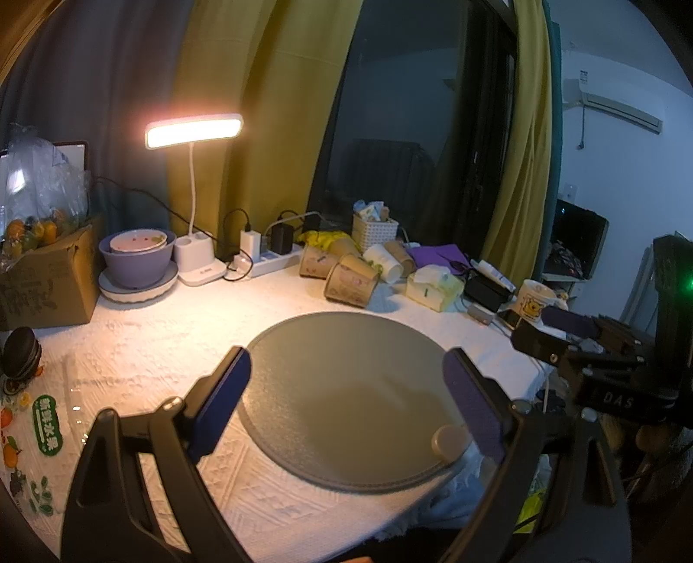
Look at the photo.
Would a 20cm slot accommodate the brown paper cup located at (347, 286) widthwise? Yes.
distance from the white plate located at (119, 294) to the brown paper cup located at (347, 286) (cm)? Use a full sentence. A string stretched from the white plate located at (119, 294) to the brown paper cup located at (347, 286) would measure 41.5cm.
